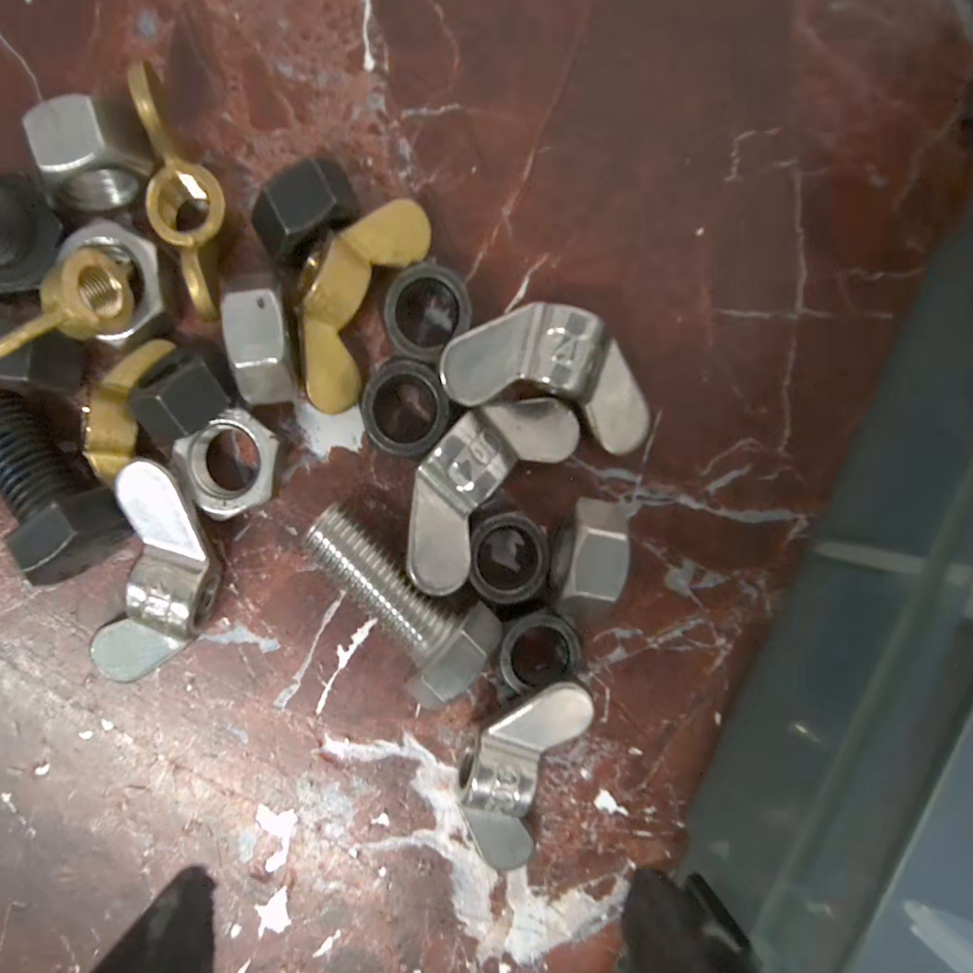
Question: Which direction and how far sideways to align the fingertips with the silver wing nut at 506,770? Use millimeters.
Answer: Right by 20 millimetres.

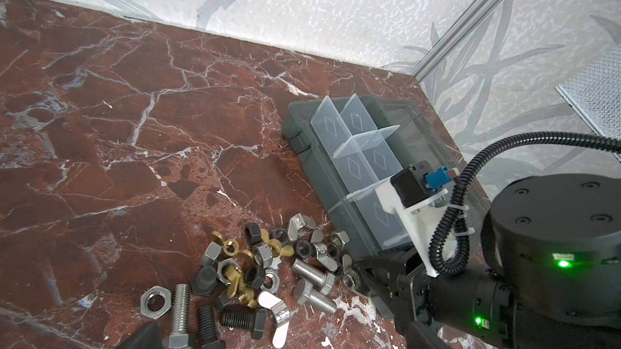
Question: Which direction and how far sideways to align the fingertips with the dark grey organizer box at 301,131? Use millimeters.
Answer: Right by 23 millimetres.

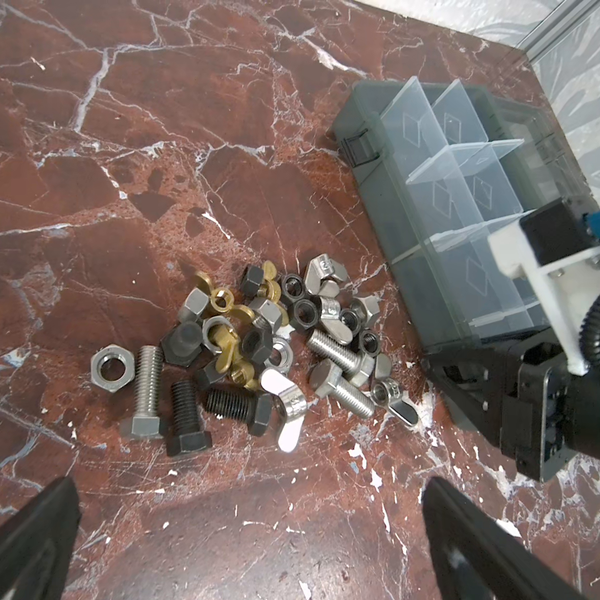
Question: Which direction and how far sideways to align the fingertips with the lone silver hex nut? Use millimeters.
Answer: Left by 86 millimetres.

